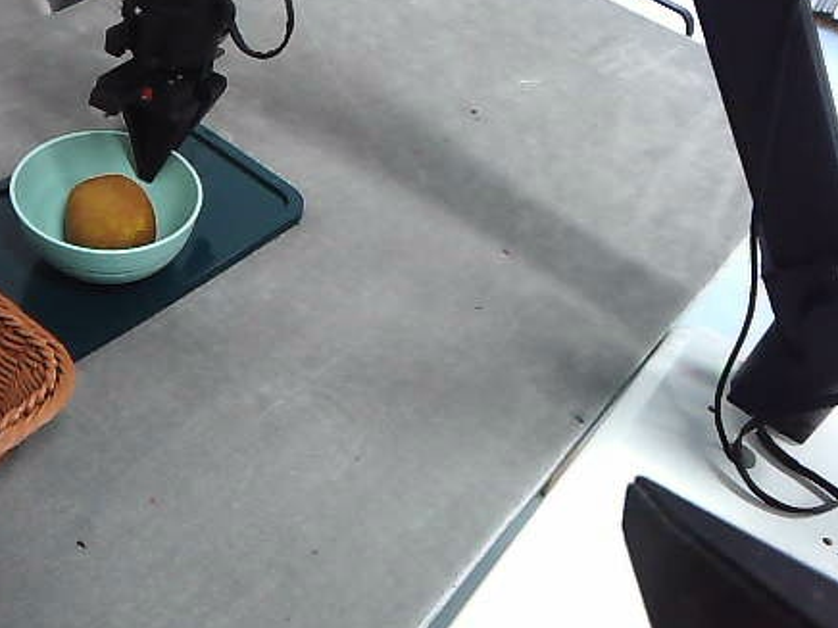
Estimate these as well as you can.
* **breadth of the fruit:** 2.3 inches.
* **the bowl est. width:** 4.8 inches.
* **the fruit at (108, 214) / the bowl at (43, 210) distance:** 2.3 inches.
